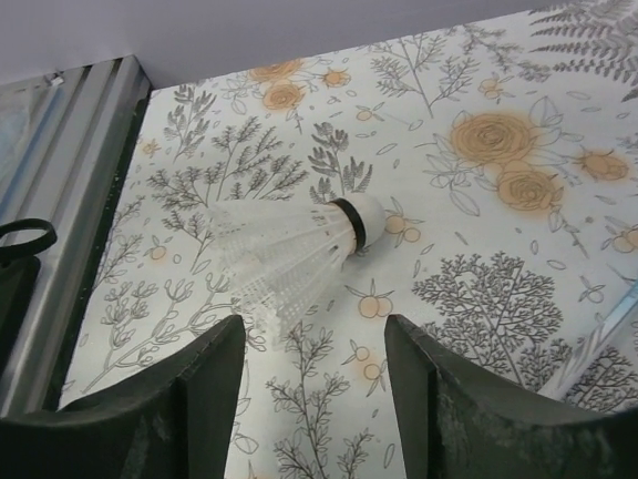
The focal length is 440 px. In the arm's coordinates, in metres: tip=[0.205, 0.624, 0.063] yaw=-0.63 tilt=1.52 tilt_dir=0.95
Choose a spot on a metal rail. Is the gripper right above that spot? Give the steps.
Metal rail: pixel (81, 222)
Going straight down, the gripper lands at: (331, 376)
Offset right in the image ≈ -0.158 m
Offset up in the image ≈ 0.115 m
Image right, in the arm's axes = (cos(yaw), sin(yaw)) = (cos(-0.63), sin(-0.63)) = (0.808, -0.589)
Image up, in the arm's axes = (-sin(yaw), cos(yaw)) = (0.589, 0.808)
Move = offset right × image right + offset up × image up = -0.158 × (0.808, -0.589) + 0.115 × (0.589, 0.808) = (-0.060, 0.186) m
Target = tip + move = (0.205, 0.624) + (-0.060, 0.186) = (0.145, 0.810) m
Distance to move = √((-0.060)² + 0.186²) = 0.195 m
Lined up (within 0.02 m)? 0.195 ≥ 0.02, so no
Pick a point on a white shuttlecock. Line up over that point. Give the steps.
White shuttlecock: pixel (291, 250)
Going straight down, the gripper lands at: (331, 376)
Offset right in the image ≈ -0.008 m
Offset up in the image ≈ 0.033 m
Image right, in the arm's axes = (cos(yaw), sin(yaw)) = (cos(-0.63), sin(-0.63)) = (0.808, -0.589)
Image up, in the arm's axes = (-sin(yaw), cos(yaw)) = (0.589, 0.808)
Move = offset right × image right + offset up × image up = -0.008 × (0.808, -0.589) + 0.033 × (0.589, 0.808) = (0.013, 0.031) m
Target = tip + move = (0.205, 0.624) + (0.013, 0.031) = (0.218, 0.655) m
Distance to move = √(0.013² + 0.031²) = 0.034 m
Already lined up (within 0.02 m)? 0.034 ≥ 0.02, so no
